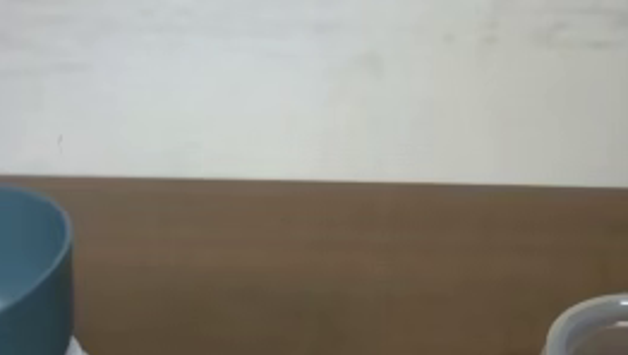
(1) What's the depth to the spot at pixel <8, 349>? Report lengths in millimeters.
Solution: 302 mm
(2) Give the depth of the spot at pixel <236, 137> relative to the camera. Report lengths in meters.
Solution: 0.658 m
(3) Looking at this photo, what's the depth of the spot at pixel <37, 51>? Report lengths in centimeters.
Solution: 66.7 cm
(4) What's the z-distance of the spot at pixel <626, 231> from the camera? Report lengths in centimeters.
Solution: 53.0 cm
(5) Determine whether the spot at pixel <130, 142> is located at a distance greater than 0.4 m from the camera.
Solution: yes
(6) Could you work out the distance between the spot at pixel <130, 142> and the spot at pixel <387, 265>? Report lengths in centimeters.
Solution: 27.2 cm
